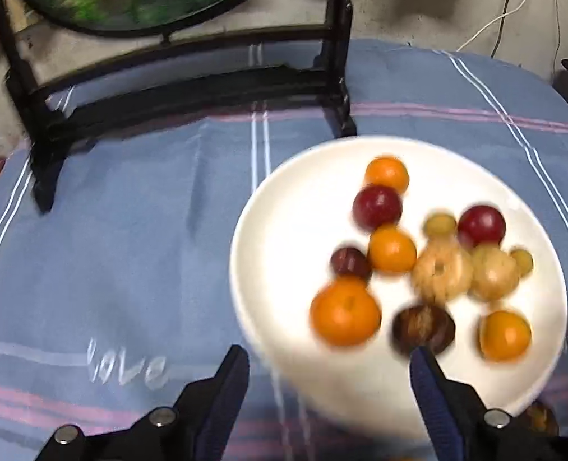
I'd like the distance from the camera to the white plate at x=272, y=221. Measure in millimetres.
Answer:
260 mm
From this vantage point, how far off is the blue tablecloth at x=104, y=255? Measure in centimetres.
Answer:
26.6 cm
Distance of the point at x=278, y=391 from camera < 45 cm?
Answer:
yep
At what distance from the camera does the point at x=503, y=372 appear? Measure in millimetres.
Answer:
184 mm
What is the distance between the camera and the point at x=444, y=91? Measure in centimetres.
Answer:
39.4 cm
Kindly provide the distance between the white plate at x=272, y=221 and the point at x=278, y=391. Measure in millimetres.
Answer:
123 mm
